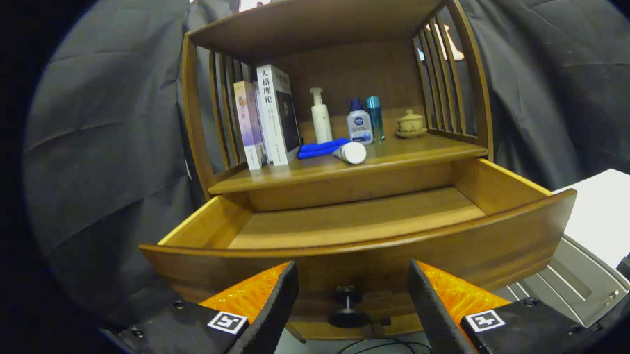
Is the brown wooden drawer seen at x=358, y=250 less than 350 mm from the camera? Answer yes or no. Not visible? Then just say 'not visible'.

yes

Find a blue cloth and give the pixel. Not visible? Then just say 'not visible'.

x=321, y=148

